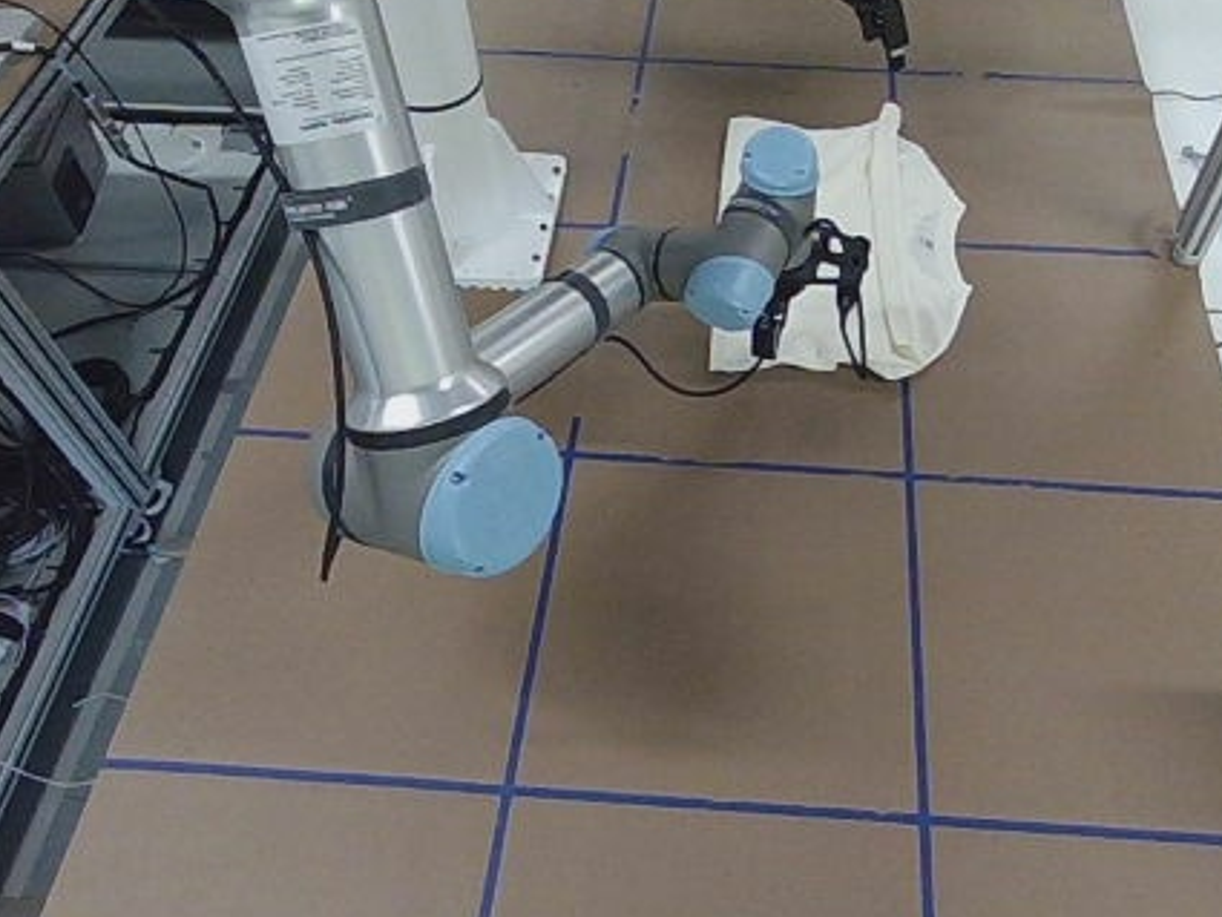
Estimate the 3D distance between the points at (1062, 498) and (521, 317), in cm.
64.9
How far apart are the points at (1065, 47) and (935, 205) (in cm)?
46.9
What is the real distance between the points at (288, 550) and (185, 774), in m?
0.248
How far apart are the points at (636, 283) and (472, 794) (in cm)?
52.2
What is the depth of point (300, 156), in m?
0.644
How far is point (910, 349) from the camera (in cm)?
132.2
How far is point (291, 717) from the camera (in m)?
1.062
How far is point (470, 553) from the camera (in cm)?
73.0
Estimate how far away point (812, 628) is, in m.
1.118
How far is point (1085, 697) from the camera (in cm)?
107.8
